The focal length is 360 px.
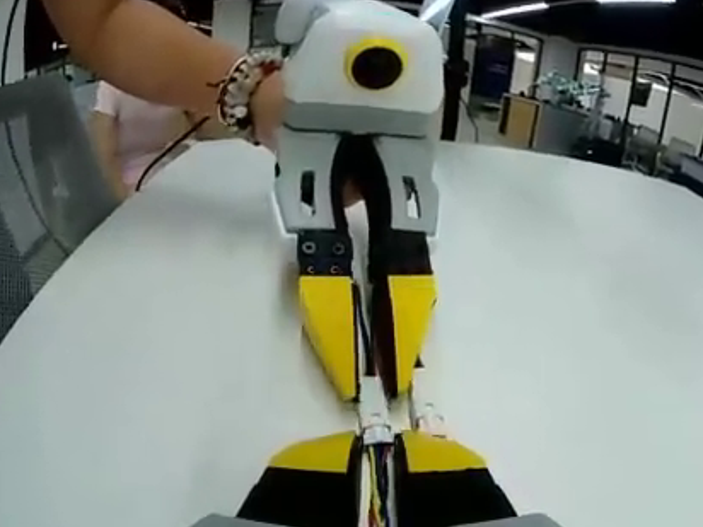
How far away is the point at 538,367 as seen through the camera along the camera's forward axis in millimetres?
155

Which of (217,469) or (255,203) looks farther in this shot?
(255,203)

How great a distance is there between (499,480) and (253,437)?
9.3 centimetres

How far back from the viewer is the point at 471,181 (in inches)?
15.87

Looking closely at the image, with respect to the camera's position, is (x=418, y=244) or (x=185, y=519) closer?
(x=185, y=519)

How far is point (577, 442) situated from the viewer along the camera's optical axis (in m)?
0.12

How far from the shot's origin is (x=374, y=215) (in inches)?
6.97

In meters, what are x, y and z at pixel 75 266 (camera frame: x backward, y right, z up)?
(-0.217, -0.211, 0.000)

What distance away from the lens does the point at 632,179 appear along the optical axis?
1.890ft

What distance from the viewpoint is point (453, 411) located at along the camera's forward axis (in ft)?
0.44

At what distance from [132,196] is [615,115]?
21.023ft

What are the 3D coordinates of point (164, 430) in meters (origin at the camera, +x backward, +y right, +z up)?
(-0.119, -0.075, -0.065)

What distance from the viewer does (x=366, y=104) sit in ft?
0.51

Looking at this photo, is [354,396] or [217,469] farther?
[354,396]

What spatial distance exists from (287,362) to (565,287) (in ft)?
0.61

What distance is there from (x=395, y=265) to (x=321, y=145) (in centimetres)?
7.2

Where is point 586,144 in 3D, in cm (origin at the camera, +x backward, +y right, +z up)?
(-428.2, 339.7, 180.0)

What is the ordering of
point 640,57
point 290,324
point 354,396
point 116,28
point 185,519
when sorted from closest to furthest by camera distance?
point 185,519, point 354,396, point 290,324, point 116,28, point 640,57

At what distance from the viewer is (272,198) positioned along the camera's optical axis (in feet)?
1.07

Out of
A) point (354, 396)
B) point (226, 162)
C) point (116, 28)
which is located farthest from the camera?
point (226, 162)

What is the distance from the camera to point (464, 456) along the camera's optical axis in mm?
83

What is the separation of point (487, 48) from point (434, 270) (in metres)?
6.46

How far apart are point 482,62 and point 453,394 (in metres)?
6.46
